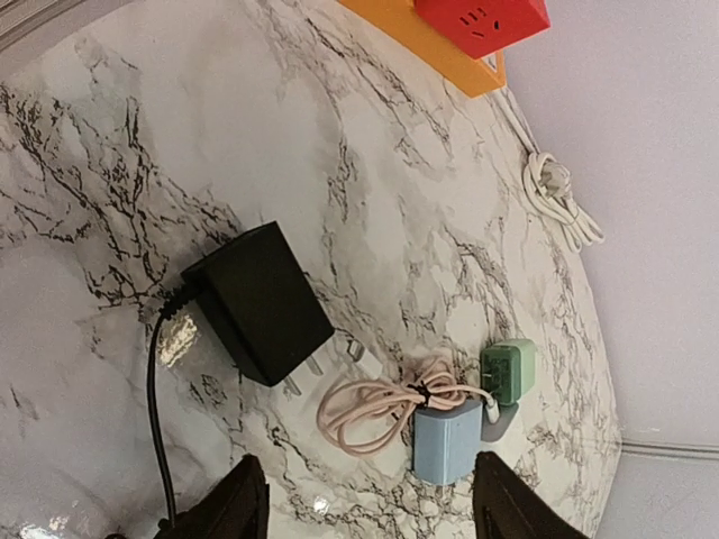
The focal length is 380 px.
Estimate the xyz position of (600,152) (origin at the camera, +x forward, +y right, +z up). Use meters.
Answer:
(0.349, 0.258, 0.138)

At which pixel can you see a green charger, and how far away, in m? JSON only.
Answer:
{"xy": [508, 371], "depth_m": 0.244}

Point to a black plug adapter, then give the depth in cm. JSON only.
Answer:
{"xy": [258, 301], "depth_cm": 12.4}

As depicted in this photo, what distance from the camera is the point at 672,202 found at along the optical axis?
1.106ft

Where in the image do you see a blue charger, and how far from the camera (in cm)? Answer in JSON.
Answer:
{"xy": [446, 440], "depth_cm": 19.2}

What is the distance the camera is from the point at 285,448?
0.154 m

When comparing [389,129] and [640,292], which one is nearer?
[389,129]

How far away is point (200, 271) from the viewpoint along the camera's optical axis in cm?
11.4

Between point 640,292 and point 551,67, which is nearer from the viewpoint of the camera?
point 551,67

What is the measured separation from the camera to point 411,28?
20.4cm

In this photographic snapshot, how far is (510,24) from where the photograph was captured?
17.8 cm

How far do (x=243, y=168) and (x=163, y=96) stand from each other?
4.6 centimetres

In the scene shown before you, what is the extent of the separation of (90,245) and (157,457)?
0.076 m

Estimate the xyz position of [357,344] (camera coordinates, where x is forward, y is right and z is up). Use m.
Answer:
(0.184, -0.004, -0.033)

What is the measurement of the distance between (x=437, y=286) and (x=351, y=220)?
76 millimetres

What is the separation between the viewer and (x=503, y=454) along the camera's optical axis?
0.234 m

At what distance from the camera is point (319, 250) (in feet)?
0.565

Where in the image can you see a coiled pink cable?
(382, 404)

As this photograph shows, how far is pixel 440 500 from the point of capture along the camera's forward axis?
0.743 feet

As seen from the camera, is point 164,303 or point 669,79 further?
point 669,79

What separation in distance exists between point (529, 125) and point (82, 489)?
1.520 ft
